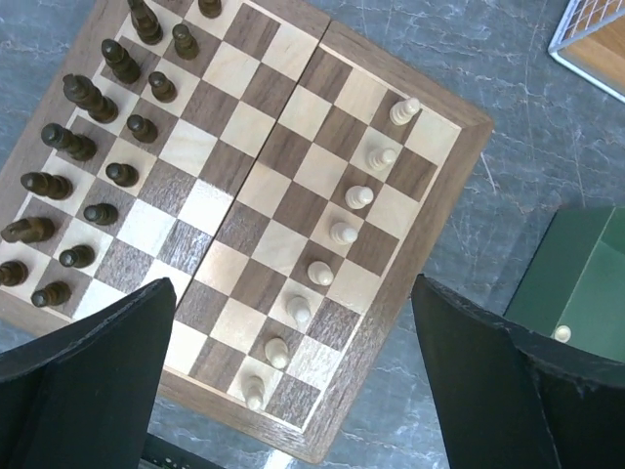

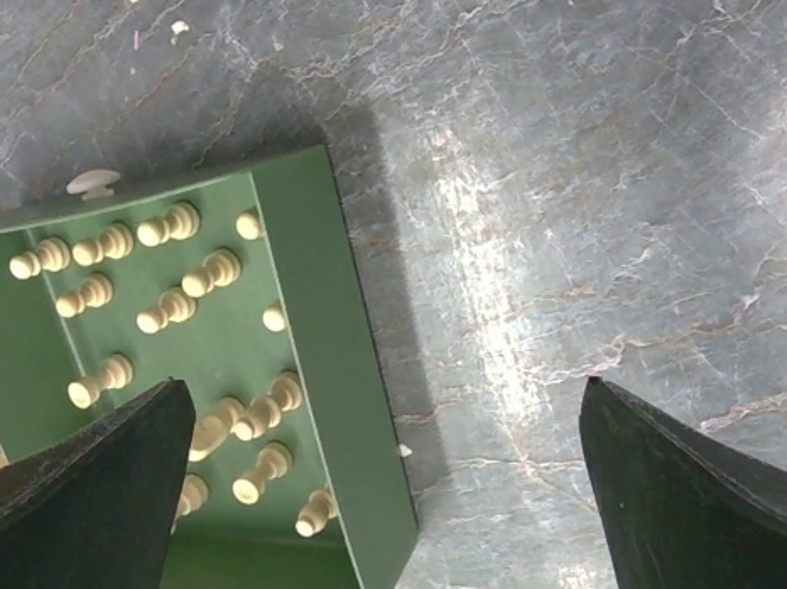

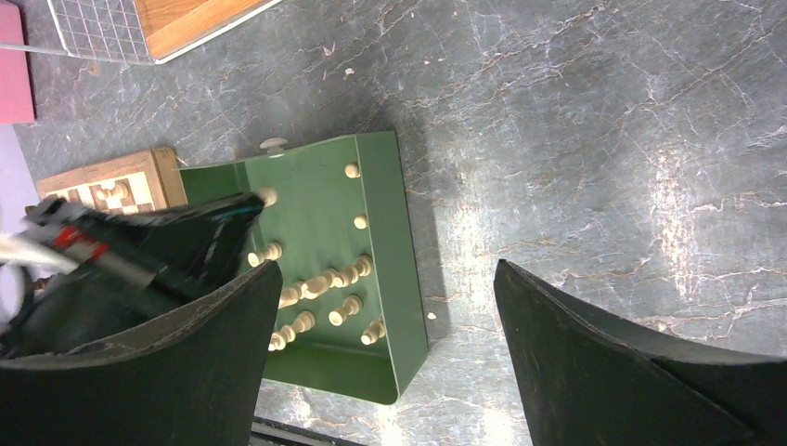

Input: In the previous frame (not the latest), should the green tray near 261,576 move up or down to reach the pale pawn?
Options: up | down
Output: up
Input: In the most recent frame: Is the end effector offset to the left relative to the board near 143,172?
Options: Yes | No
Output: No
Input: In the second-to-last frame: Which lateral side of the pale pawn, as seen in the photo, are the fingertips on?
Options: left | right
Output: right
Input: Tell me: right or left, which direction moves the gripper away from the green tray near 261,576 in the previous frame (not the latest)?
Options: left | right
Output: right
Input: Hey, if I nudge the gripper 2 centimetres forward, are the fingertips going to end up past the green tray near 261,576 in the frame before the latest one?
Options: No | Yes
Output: No
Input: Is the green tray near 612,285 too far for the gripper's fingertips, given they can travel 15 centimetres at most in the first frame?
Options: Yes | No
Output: Yes
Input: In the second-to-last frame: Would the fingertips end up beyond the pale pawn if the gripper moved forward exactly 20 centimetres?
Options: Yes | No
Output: Yes
